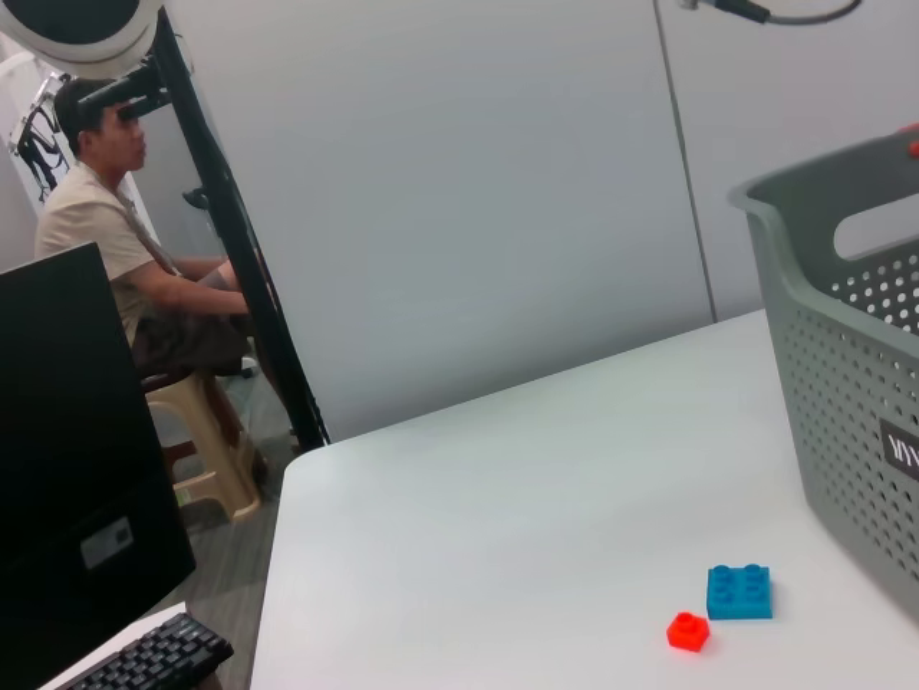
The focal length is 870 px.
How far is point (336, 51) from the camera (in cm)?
73.1
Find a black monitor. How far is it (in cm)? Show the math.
Location: (72, 460)
Edge pixels: (97, 250), (97, 646)
Size in the image = 646 - 250 = 396 px
Real size ≈ 35.6 cm
Depth = focal length × real size / size in the image = 870 × 35.6 / 396 = 78.2 cm
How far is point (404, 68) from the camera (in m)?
0.739
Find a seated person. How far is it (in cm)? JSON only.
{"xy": [122, 245], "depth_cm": 213.8}
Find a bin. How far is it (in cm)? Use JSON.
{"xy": [847, 374], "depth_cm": 38.3}
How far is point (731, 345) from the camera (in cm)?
75.8
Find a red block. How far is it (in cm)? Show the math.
Location: (688, 630)
Edge pixels: (684, 650), (693, 614)
Size in the image = √((693 - 684)² + (650 - 614)²) = 37 px
Real size ≈ 1.8 cm
Depth = focal length × real size / size in the image = 870 × 1.8 / 37 = 42.3 cm
